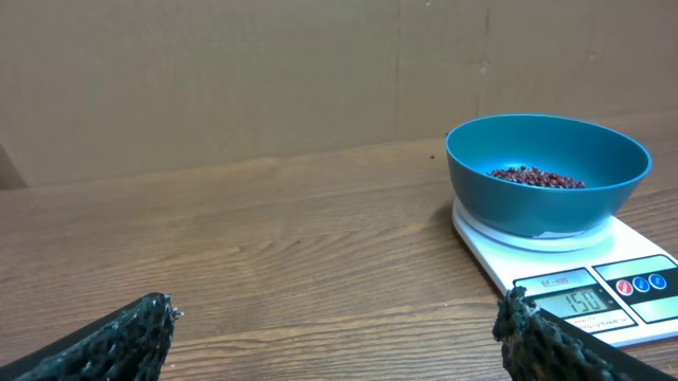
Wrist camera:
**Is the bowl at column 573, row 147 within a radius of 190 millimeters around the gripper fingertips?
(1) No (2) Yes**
1

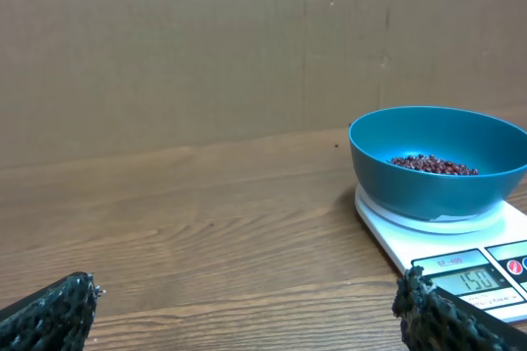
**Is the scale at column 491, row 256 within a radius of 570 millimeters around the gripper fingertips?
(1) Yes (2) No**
1

